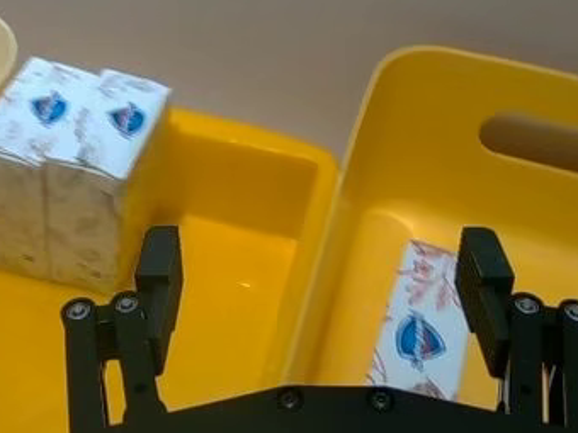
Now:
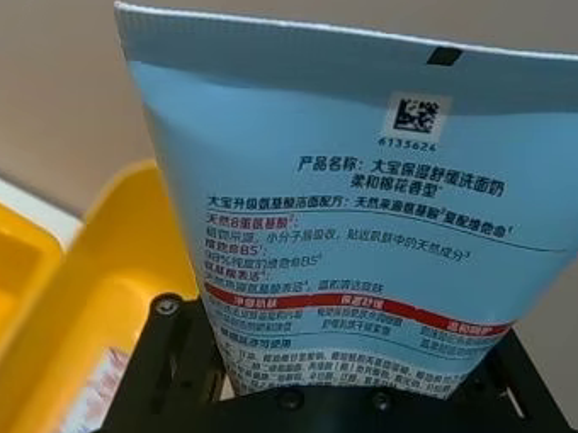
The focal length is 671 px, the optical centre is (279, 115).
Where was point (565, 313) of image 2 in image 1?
out of view
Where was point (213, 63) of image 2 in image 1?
moved
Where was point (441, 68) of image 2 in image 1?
moved
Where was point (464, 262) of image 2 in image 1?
out of view
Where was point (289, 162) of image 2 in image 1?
out of view
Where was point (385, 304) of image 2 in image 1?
out of view
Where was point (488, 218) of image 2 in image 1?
out of view
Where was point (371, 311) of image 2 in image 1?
out of view
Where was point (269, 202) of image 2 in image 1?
moved
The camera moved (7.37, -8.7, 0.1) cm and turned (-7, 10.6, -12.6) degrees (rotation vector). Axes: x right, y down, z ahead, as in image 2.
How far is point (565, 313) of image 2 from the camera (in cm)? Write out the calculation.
Match in image 1: out of view, so can't triangulate
Estimated depth ~ 33.4 cm
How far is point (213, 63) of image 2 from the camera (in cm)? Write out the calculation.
Match in image 1: it moved, so can't triangulate
Estimated depth ~ 8.1 cm
